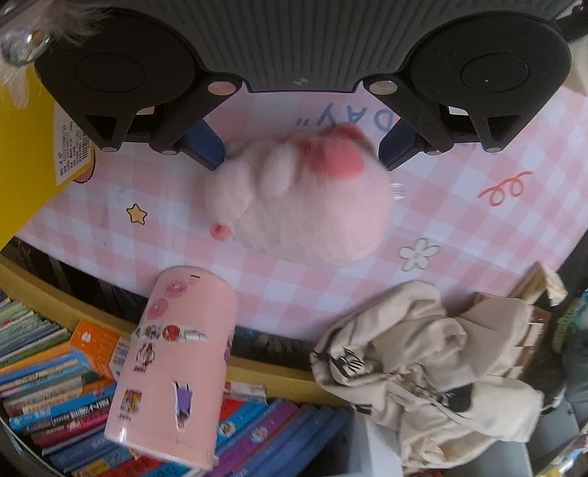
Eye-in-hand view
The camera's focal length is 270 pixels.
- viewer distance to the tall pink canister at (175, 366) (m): 0.154
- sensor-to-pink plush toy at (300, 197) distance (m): 0.116
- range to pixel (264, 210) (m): 0.124
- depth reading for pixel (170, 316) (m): 0.182
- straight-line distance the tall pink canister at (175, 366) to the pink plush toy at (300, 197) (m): 0.140
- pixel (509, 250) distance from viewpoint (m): 0.230
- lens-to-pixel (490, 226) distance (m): 0.212
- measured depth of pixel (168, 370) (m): 0.149
